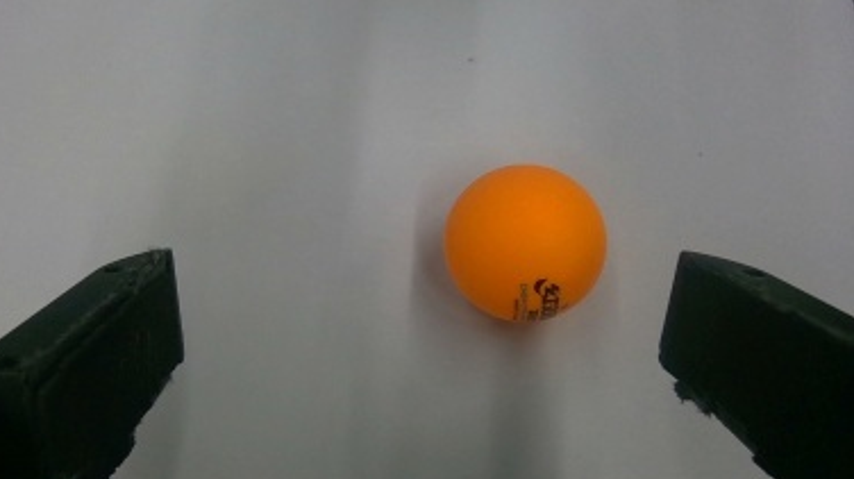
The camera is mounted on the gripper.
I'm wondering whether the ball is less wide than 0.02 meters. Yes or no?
No
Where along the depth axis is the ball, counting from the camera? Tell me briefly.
Looking through the camera, the ball is about 0.114 meters away.
